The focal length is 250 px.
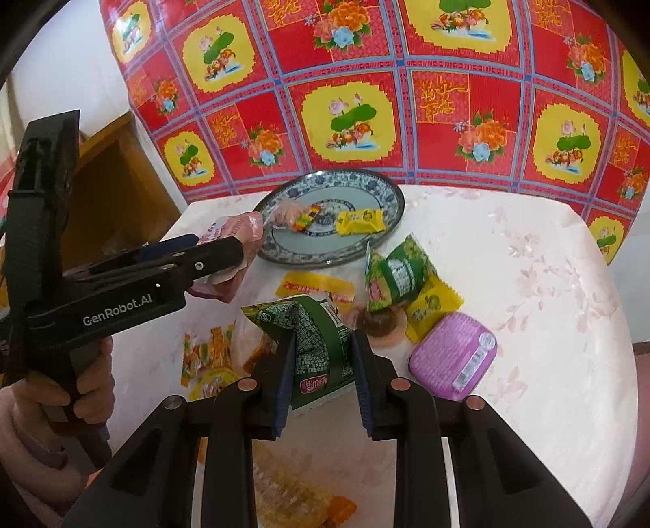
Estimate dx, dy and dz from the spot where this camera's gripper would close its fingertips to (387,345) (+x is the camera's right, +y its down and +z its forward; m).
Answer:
(0.042, 0.015, 0.038)

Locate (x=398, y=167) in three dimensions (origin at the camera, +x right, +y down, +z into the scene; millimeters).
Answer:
(94, -136, 294)

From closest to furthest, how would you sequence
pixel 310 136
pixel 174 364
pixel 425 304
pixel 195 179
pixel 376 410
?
pixel 376 410 < pixel 425 304 < pixel 174 364 < pixel 310 136 < pixel 195 179

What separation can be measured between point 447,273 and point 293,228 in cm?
15.8

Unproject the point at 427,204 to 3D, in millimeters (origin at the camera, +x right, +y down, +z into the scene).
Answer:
(114, -75, 255)

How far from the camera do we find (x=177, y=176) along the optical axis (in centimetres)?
40.4

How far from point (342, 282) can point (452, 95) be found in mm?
238

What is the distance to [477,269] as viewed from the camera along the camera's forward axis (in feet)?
0.612

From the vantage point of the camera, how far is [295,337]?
11.2 cm

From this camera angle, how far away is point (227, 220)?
0.190 m

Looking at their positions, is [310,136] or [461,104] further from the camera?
[310,136]

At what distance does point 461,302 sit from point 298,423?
134 millimetres

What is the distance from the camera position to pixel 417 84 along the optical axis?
201 mm

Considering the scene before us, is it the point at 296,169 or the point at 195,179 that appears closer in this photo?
the point at 296,169

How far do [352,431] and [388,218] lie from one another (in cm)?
19.4

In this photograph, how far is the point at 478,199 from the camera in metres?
0.241

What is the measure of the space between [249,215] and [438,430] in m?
0.184

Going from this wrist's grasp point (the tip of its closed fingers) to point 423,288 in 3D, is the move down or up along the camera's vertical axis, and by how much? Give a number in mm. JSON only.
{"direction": "up", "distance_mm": 25}

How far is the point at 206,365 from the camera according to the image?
0.163 m

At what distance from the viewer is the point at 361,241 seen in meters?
0.233

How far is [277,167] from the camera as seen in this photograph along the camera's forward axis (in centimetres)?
34.8

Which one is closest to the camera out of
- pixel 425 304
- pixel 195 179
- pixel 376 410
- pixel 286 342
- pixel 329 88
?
pixel 376 410

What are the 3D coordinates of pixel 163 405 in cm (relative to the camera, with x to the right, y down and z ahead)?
(-5.3, 4.4, 6.0)

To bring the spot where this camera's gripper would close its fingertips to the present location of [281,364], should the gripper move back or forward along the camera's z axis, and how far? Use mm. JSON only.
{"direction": "back", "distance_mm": 39}

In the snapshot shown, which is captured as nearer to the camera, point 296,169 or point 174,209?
point 296,169

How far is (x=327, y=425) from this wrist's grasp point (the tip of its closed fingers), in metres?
0.063

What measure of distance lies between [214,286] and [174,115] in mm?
352
